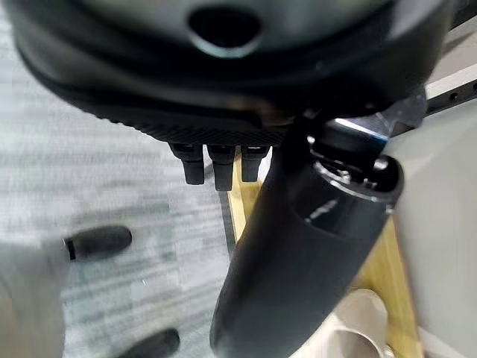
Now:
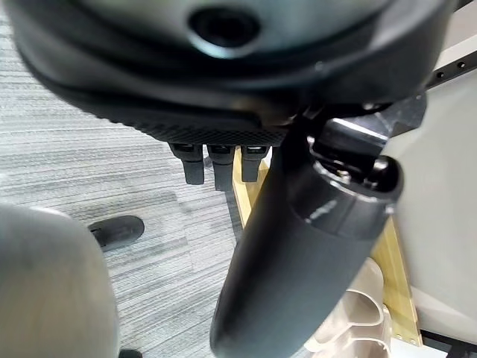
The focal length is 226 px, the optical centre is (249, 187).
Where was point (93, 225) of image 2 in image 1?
[76, 233]
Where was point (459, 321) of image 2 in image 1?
out of view
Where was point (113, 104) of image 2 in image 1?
on the gripper
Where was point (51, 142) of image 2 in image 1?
[44, 144]
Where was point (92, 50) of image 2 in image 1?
on the gripper
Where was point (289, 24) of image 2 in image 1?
on the gripper
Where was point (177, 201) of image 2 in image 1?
[170, 213]
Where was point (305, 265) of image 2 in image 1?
on the gripper
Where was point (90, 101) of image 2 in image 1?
on the gripper
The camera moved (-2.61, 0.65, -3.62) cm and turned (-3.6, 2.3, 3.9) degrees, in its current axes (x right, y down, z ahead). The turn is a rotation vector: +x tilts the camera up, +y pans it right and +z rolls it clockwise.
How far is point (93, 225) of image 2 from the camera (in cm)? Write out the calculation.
In image 1: (76, 233)
Lens distortion: small
Without the rotation = (76, 233) rotated by (3.6, -2.3, -3.9) degrees = (67, 232)
Disparity in x = 67 - 93 = -26 px
Pixels from centre = 67 - 249 = -182 px
Depth = (focal length · move right - pixels from centre · move ahead) / disparity = (226 · (-2.61) - (-182) · (-3.62)) / (-26) = (-589.86 - 658.84) / (-26) = -1248.7 / (-26) = 48.0 cm
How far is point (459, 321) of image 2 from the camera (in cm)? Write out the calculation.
In image 1: out of view, so can't triangulate
Depth by eye ≈ 44.6 cm
